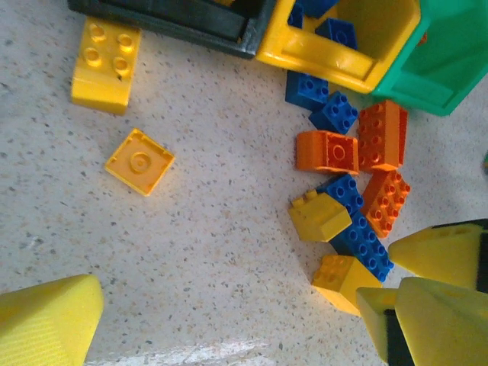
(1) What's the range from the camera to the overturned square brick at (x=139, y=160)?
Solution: It's roughly 188 millimeters from the lens.
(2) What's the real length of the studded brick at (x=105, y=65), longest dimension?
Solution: Roughly 53 millimeters.
